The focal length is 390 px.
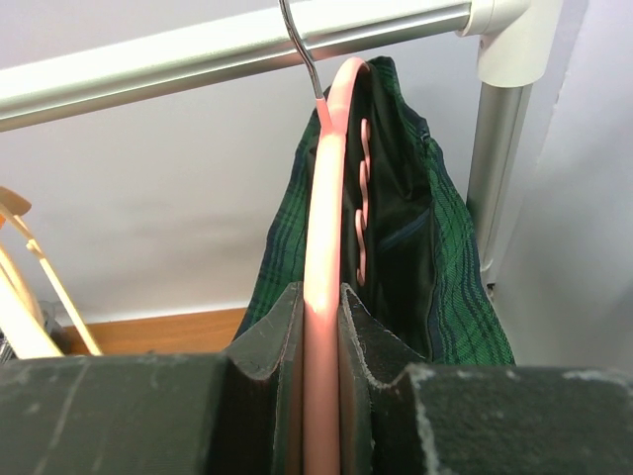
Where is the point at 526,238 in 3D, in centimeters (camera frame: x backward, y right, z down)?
(-51.4, 26.9, -0.6)

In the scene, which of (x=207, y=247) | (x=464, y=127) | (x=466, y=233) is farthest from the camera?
(x=207, y=247)

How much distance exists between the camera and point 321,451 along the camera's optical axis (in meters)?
0.100

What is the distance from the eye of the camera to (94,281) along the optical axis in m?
0.658

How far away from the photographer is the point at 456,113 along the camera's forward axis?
0.409 metres

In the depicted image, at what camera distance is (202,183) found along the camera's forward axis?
0.496 m

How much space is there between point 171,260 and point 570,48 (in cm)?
57.8

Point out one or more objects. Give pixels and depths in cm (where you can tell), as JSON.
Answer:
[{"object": "pink hanger", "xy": [326, 248]}, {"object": "skirt", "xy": [435, 268], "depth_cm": 22.7}, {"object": "rail", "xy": [238, 50], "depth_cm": 12.7}]

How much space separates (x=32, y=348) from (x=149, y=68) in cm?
13.4

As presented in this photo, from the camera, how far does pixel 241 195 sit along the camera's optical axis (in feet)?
1.685

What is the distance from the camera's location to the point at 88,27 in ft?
1.105

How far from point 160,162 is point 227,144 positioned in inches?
3.54

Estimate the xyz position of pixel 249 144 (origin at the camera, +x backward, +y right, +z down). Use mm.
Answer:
(-450, -87, -114)

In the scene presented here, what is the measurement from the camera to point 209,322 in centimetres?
70.2

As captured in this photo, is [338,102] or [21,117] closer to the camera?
[21,117]

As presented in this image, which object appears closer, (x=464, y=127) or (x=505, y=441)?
(x=505, y=441)

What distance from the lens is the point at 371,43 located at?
0.432 ft

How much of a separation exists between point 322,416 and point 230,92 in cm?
36.8
